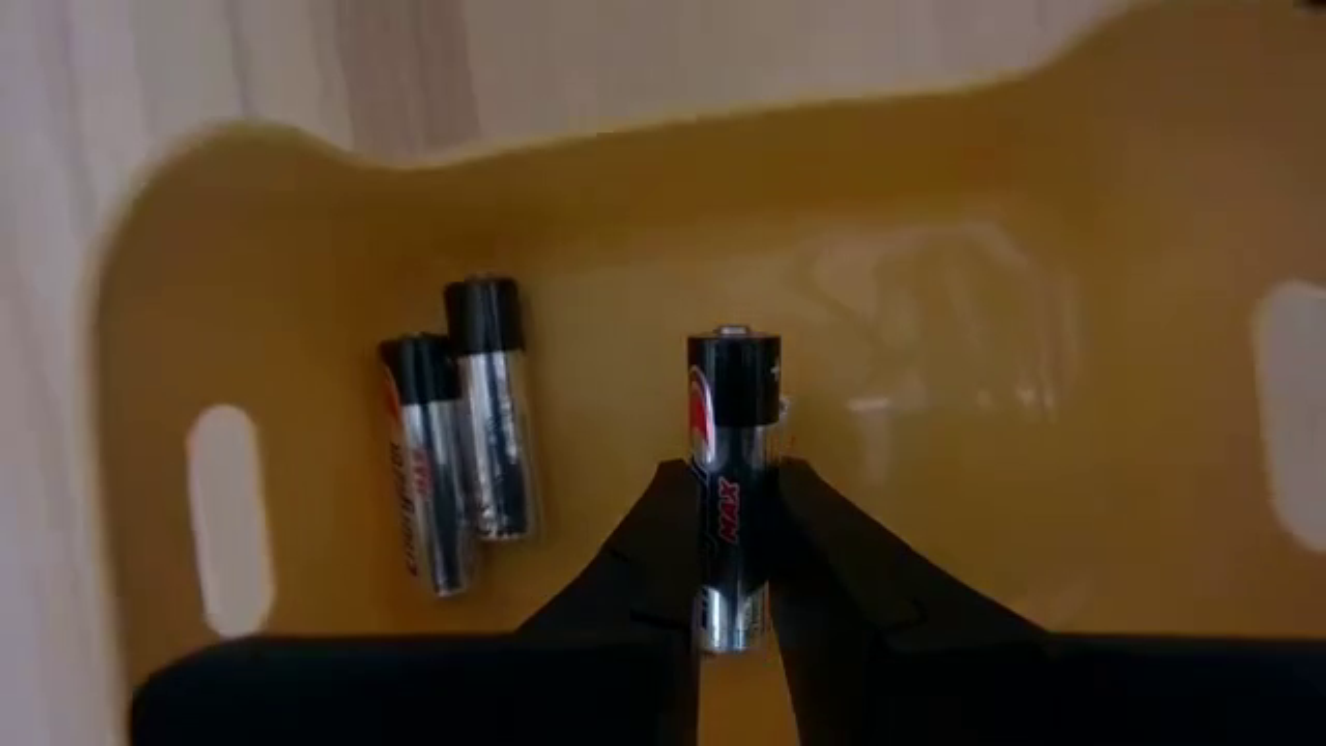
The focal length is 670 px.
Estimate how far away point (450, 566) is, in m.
0.129
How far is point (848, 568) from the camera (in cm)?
7.0
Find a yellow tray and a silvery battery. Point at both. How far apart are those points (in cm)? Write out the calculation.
Yellow tray: at (1010, 247), depth: about 12.5 cm
Silvery battery: at (481, 299), depth: about 12.6 cm
Gap across the image: about 9.9 cm
Depth gap = 12.6 - 12.5 = 0.1 cm
Total distance = sqrt(gap across the image^2 + depth gap^2) = sqrt(9.9^2 + 0.1^2) = 9.9 cm
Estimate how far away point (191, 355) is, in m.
0.095
